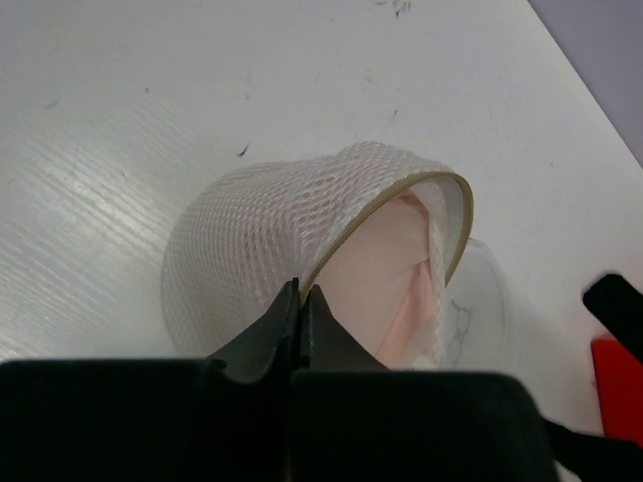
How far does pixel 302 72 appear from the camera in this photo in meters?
0.301

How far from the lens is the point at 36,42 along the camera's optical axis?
0.219 meters

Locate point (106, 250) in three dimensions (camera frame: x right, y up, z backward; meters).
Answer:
(-0.123, -0.004, -0.226)

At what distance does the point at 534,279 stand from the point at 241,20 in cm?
36.8

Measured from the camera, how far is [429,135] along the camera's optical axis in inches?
14.09

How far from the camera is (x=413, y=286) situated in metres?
0.222

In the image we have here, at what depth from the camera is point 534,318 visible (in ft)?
1.321

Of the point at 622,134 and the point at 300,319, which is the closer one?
the point at 300,319

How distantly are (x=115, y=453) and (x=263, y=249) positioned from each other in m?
0.141

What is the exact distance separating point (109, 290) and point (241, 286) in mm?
96

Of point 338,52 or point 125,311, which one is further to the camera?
point 338,52

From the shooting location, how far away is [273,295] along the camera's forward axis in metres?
0.160

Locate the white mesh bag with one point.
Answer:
(252, 242)

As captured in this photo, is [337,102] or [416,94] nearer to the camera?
[337,102]

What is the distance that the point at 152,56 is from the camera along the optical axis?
0.248 m

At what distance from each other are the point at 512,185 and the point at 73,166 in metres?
0.389

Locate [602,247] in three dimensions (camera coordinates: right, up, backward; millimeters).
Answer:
(346, -5, -477)

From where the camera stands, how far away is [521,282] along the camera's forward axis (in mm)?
399
